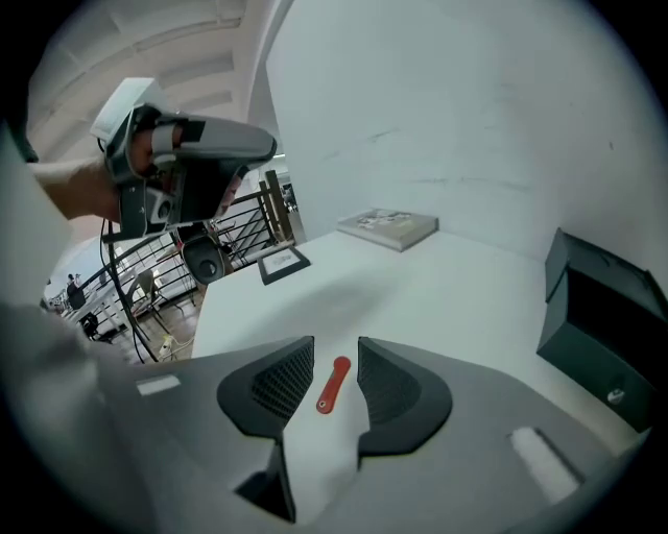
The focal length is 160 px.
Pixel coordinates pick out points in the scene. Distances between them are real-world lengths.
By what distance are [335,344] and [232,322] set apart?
18.1 cm

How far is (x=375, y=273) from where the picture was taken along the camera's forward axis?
28.2 centimetres

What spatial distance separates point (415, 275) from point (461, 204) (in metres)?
0.234

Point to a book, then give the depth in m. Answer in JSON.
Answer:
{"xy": [388, 225], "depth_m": 0.381}

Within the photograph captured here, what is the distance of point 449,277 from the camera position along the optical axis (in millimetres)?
229

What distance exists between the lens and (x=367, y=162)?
0.495 m

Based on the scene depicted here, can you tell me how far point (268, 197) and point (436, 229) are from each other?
2.668m

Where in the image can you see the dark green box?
[606,323]

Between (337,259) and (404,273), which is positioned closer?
(404,273)

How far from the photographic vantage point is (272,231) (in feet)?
8.828

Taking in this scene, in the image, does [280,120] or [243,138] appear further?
[280,120]

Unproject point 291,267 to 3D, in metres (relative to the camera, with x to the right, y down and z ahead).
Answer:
(-0.093, 0.012, 0.334)

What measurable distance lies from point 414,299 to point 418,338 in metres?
0.064

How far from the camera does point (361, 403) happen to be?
0.374ft

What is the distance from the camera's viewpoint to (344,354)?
0.162 m

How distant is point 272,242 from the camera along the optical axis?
2.764 meters

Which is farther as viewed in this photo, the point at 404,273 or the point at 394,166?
the point at 394,166

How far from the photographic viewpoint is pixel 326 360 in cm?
15.9

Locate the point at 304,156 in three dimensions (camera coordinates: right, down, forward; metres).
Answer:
(-0.188, -0.652, 0.860)
